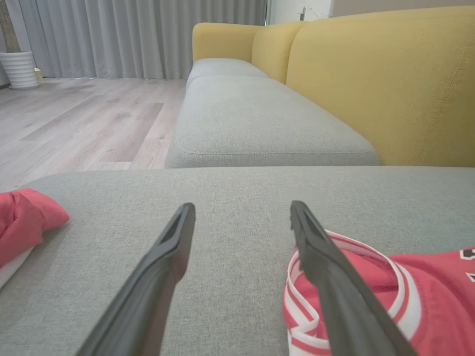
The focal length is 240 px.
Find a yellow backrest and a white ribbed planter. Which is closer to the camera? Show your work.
Yellow backrest: pixel (418, 84), depth ~ 56.7 cm
White ribbed planter: pixel (18, 69), depth ~ 244.0 cm
Compare the depths: 56.7 < 244.0
Answer: yellow backrest
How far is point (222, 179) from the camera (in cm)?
38.6
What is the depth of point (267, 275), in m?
0.22
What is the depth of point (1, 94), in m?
2.31
